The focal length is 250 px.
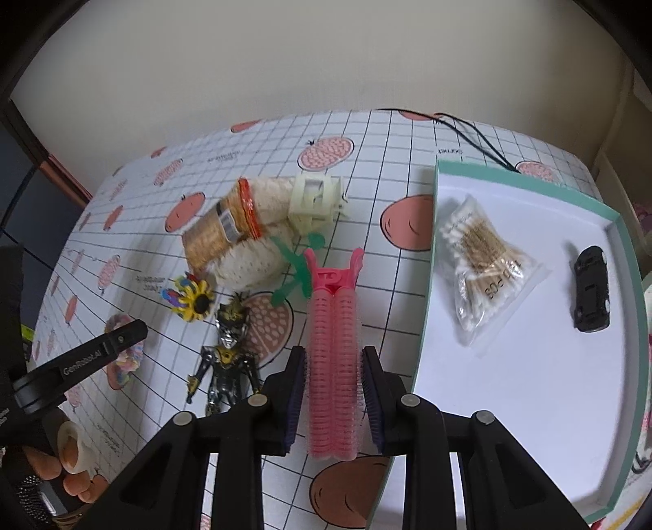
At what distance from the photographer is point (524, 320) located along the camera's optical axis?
141mm

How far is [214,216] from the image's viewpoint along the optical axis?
175 mm

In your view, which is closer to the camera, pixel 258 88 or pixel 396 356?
pixel 396 356

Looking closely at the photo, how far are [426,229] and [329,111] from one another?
245 mm

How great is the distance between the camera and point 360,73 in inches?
10.88

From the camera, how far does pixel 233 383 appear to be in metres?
0.150

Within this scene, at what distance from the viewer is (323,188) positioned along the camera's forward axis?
7.84 inches

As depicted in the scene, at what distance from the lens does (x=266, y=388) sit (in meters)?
0.088

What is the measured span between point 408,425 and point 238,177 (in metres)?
0.304

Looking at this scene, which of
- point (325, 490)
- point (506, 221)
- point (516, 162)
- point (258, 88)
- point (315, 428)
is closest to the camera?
point (315, 428)

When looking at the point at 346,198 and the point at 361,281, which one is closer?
the point at 361,281

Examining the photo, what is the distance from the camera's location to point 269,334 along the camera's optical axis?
18.3 cm

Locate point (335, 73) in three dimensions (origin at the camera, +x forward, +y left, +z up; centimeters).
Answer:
(28.4, -0.7, 33.3)

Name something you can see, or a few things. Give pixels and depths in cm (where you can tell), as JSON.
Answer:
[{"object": "cream mesh cloth", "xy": [249, 265]}, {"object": "colourful toy wheel", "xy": [192, 298], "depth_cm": 17.8}, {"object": "green X-shaped clip", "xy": [291, 261], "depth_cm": 18.2}, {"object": "pink double hair-roller clip", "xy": [332, 326], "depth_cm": 11.8}, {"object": "biscuit pack", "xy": [220, 232], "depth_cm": 17.5}, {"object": "black toy car", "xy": [591, 294]}]

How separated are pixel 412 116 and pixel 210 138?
0.335 m

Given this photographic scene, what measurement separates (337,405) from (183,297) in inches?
5.85

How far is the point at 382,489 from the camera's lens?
0.364ft

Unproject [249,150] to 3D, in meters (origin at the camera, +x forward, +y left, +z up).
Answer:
(0.297, 0.114, 0.190)
